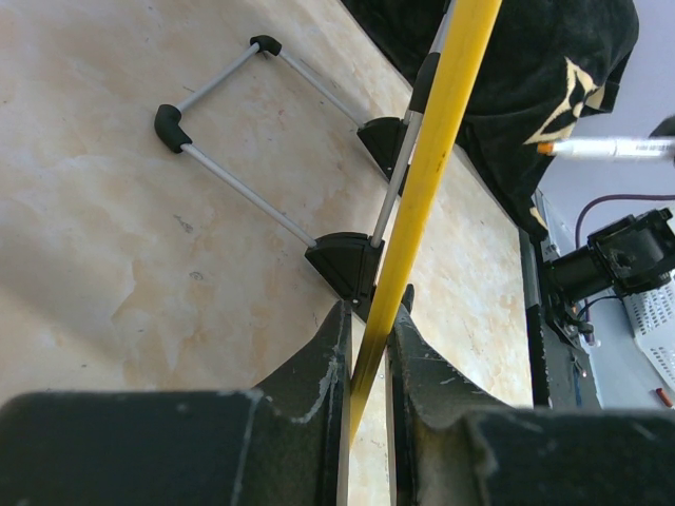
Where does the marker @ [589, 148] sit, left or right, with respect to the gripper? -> The answer is right.
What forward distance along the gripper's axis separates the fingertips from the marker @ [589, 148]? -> Looks like 0.071 meters.
